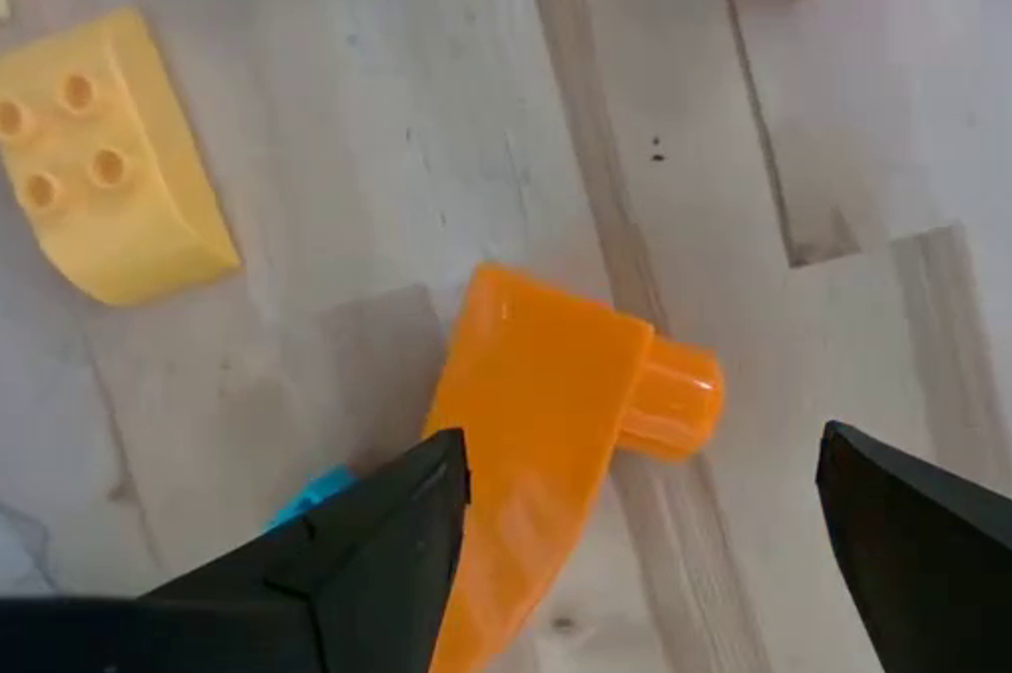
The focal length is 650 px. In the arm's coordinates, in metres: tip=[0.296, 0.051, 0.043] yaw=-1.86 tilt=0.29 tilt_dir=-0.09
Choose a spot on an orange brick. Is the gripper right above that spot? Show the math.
Orange brick: pixel (548, 448)
Where the gripper would land: (651, 430)
Offset right in the picture ≈ -0.021 m
Offset up in the picture ≈ -0.003 m
Picture right, in the arm's axes = (cos(yaw), sin(yaw)) = (cos(-1.86), sin(-1.86)) = (-0.285, -0.958)
Picture up, in the arm's axes = (-sin(yaw), cos(yaw)) = (0.958, -0.285)
Move = offset right × picture right + offset up × picture up = -0.021 × (-0.285, -0.958) + (-0.003) × (0.958, -0.285) = (0.003, 0.021) m
Target = tip + move = (0.296, 0.051) + (0.003, 0.021) = (0.299, 0.072) m
Length of the move = √(0.003² + 0.021²) = 0.021 m
Lined up (within 0.02 m)? 0.021 ≥ 0.02, so no
